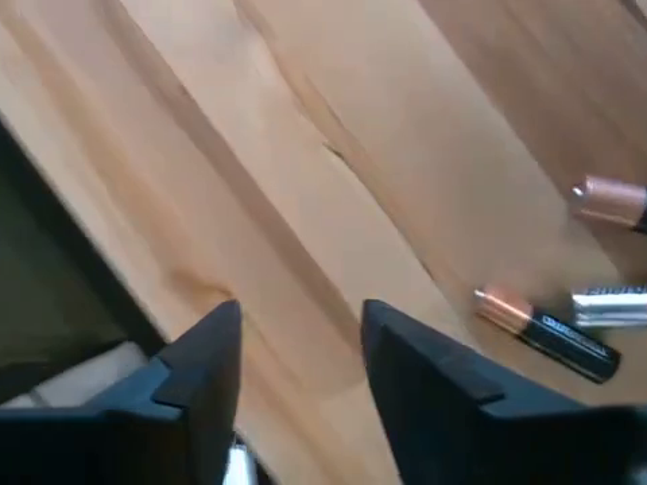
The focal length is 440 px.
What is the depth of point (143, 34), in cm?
18.7
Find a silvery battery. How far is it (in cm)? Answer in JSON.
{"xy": [622, 307], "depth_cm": 14.2}
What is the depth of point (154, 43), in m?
0.19
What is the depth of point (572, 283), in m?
0.15
